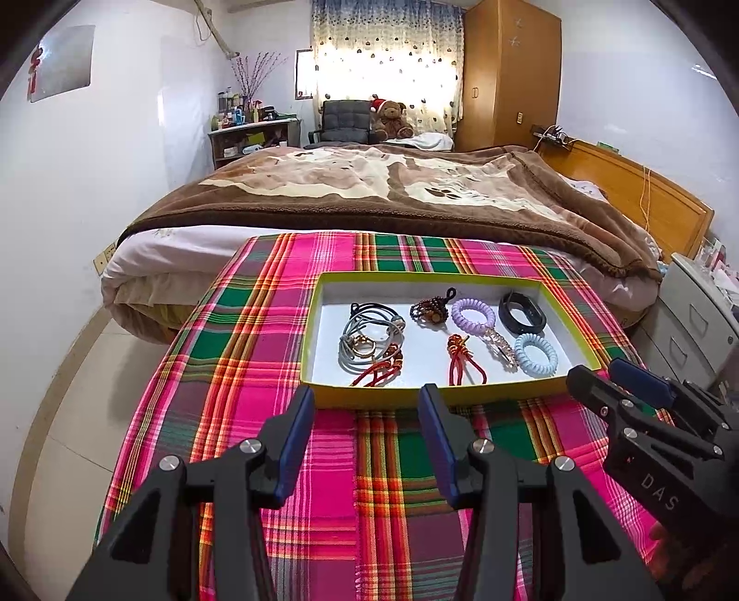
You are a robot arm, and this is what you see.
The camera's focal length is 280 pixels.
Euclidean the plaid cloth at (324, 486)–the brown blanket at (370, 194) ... 77.9 cm
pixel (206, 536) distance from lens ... 12.4 cm
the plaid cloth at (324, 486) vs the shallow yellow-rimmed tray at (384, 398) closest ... the plaid cloth
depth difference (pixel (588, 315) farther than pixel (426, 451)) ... 12.4 cm
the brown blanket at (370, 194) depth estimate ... 78.2 cm
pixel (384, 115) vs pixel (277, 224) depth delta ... 145.0 cm
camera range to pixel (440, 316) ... 28.4 cm
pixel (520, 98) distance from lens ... 133.7 cm
